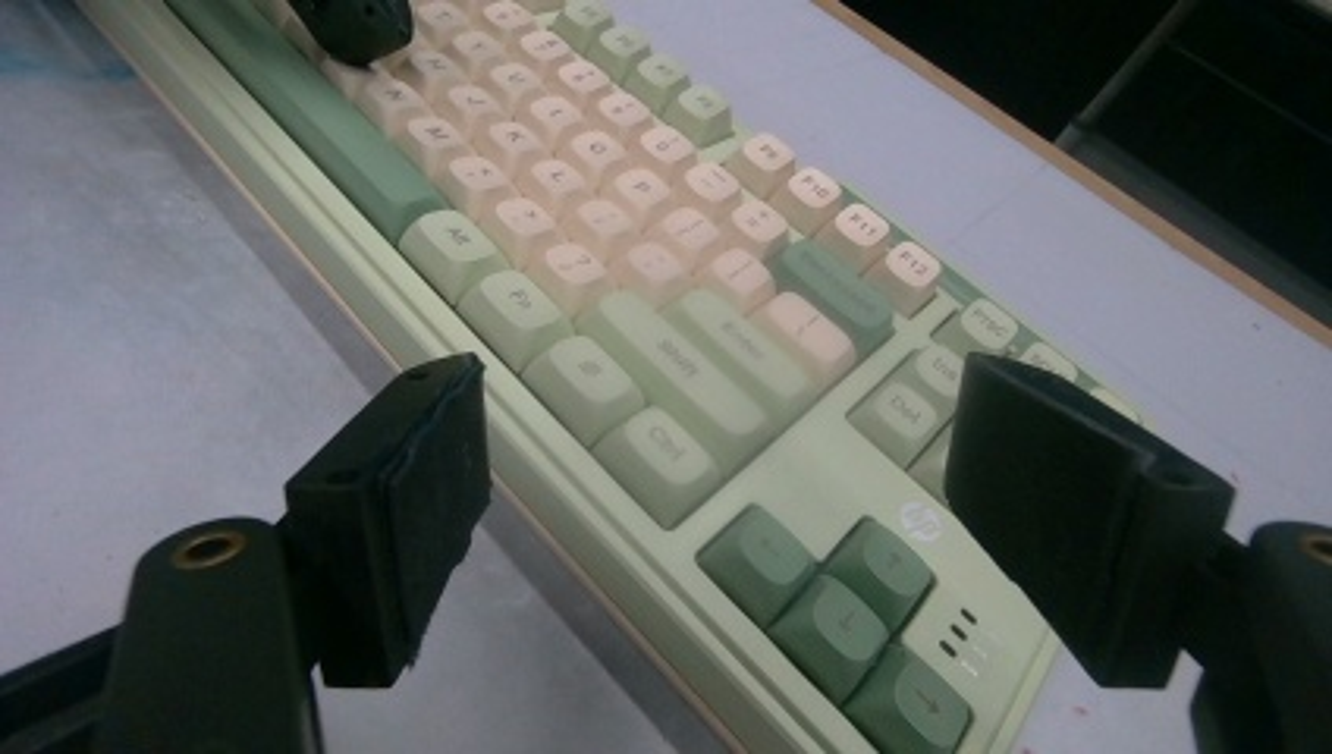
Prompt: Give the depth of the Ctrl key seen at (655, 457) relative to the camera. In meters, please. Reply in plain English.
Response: The Ctrl key seen at (655, 457) is at a depth of 0.138 meters.

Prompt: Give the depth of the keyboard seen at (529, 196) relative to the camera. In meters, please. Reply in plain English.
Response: The keyboard seen at (529, 196) is at a depth of 0.182 meters.

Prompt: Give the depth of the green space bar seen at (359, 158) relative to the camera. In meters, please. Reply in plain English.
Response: The green space bar seen at (359, 158) is at a depth of 0.167 meters.

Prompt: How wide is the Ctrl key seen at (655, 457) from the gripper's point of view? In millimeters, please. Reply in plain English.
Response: Side to side, the width of the Ctrl key seen at (655, 457) is about 22 millimeters.

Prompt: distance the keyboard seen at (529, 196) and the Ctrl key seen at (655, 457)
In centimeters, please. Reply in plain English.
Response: Measured point to point, the keyboard seen at (529, 196) and the Ctrl key seen at (655, 457) are 8.5 centimeters apart.

